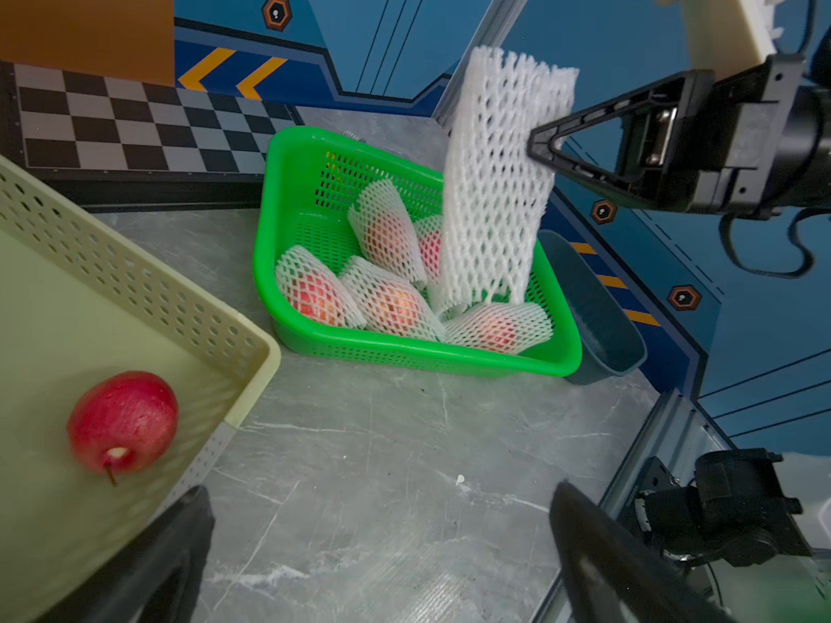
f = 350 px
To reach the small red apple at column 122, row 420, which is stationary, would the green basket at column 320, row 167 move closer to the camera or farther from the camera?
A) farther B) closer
B)
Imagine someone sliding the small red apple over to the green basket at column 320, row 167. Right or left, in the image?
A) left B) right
B)
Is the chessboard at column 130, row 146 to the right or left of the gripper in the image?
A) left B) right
A)
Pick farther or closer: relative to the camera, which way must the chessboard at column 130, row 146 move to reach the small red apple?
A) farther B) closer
B)
